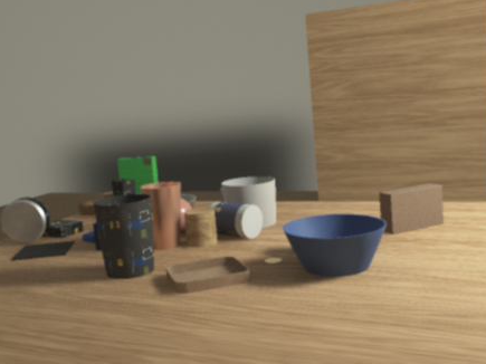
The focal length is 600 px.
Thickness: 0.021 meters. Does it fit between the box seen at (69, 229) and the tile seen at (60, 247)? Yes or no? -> Yes.
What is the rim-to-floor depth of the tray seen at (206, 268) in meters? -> 0.013
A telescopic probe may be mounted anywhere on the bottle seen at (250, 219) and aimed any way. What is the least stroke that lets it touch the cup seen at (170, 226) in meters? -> 0.050
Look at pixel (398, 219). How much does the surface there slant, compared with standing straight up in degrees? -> 0
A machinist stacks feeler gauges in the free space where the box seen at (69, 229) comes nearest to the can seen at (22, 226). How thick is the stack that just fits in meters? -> 0.010
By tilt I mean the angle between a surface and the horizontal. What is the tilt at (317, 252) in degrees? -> 66
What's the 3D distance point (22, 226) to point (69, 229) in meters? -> 0.090
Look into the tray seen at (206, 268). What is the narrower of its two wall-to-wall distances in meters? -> 0.083
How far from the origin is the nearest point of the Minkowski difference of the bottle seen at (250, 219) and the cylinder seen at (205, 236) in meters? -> 0.009
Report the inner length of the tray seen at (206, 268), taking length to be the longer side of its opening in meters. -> 0.097
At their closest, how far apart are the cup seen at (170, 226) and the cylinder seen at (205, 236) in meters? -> 0.006
